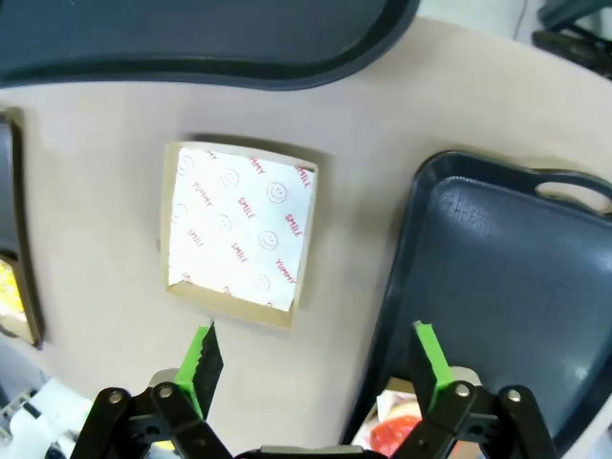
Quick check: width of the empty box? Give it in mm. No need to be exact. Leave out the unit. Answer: 133
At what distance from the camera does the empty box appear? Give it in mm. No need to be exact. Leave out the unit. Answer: 308
